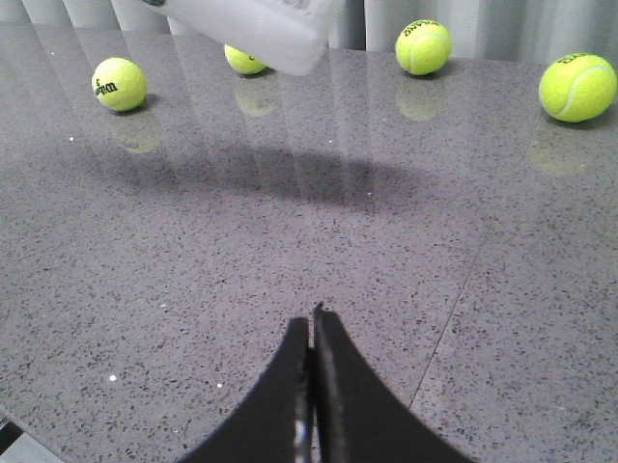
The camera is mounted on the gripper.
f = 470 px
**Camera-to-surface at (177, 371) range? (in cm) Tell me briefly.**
Looks like 30.6 cm.

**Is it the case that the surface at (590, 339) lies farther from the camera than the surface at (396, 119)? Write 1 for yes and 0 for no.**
0

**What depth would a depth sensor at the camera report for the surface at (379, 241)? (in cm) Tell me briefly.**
It's 38.0 cm away.

